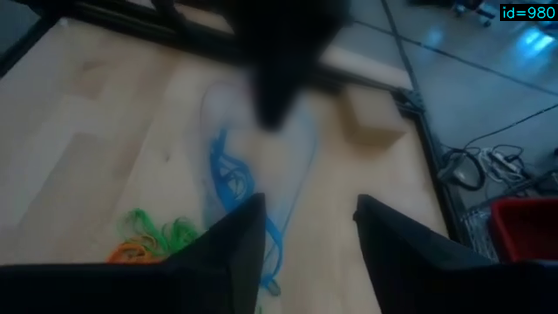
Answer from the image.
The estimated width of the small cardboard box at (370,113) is 13cm.
